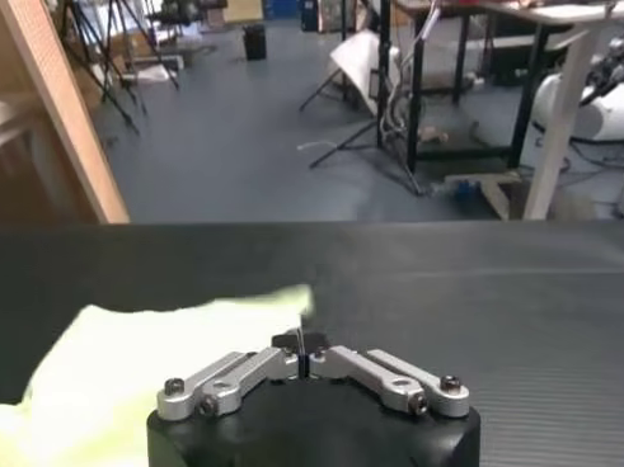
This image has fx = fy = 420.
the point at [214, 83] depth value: 4.0 m
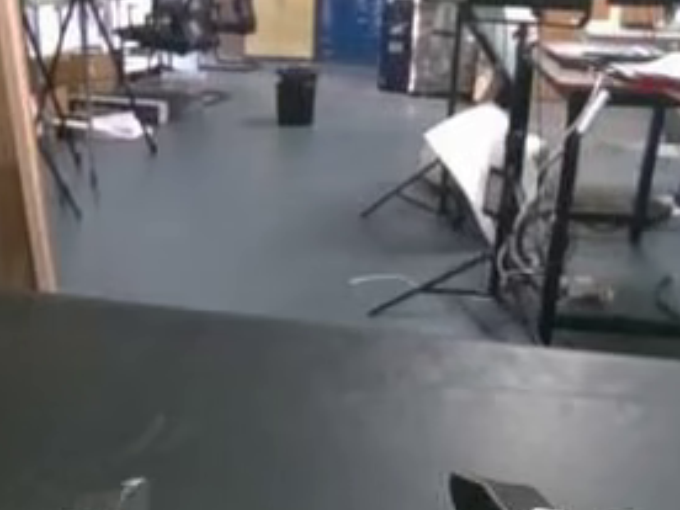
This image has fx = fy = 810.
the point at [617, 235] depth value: 3.4 m
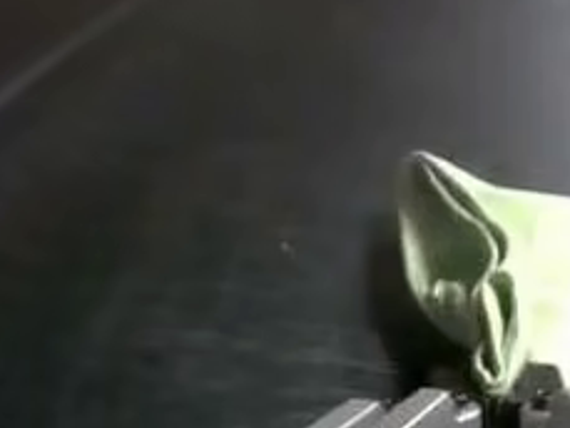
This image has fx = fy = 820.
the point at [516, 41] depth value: 0.4 m
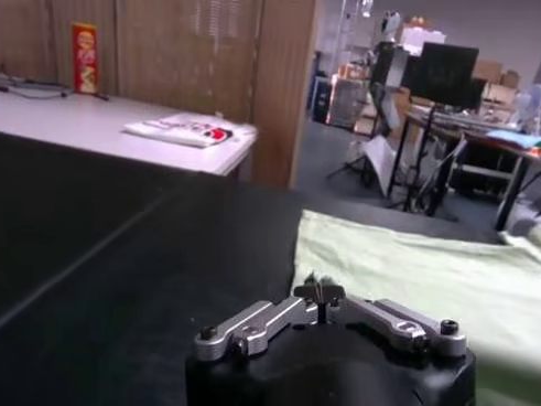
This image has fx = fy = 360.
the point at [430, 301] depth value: 0.4 m
